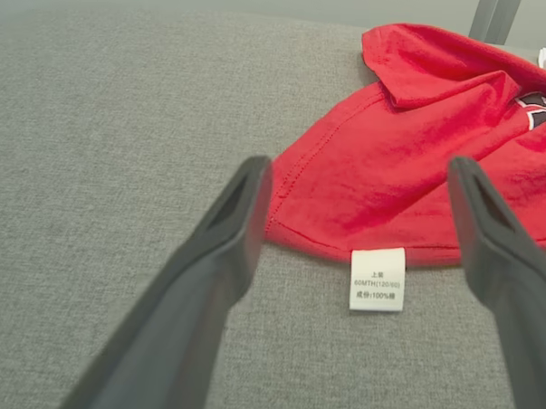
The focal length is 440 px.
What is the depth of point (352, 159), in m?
0.25
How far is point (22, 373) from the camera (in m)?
0.17
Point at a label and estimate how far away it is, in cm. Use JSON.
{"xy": [377, 279], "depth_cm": 20.4}
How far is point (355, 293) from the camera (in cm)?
20.0
